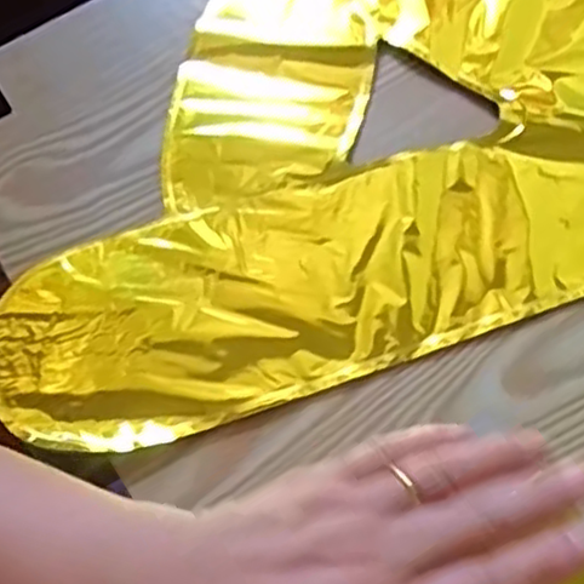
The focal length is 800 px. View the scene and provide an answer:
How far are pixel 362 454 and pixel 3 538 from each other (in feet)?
0.381

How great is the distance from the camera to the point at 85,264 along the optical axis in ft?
1.276

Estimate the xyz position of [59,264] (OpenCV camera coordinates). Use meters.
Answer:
(-0.107, -0.010, 0.390)

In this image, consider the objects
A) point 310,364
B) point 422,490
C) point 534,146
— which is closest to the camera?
point 422,490

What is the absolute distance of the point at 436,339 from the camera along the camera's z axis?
0.358m

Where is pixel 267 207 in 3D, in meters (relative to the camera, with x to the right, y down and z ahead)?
(-0.011, -0.039, 0.399)

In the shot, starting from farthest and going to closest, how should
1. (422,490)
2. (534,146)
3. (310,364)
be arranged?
(534,146) → (310,364) → (422,490)

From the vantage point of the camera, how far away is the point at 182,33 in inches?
17.75

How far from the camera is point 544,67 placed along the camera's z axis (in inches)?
16.11

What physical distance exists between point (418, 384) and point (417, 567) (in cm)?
12.5

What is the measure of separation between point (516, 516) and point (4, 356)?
0.238 m

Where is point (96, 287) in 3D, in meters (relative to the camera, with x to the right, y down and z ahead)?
(-0.089, 0.000, 0.382)

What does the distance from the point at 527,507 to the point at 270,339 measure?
15.0cm

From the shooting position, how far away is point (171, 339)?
36.7 centimetres

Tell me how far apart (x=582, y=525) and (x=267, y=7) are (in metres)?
0.316

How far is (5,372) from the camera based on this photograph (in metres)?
0.367

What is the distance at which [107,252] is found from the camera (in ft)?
1.285

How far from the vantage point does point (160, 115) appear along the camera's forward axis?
1.405 ft

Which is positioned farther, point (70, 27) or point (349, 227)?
point (70, 27)

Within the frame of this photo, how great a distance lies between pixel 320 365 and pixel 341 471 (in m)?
0.098

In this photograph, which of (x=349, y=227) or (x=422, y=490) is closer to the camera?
(x=422, y=490)

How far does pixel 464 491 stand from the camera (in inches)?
10.05

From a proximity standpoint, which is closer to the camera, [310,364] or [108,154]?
[310,364]
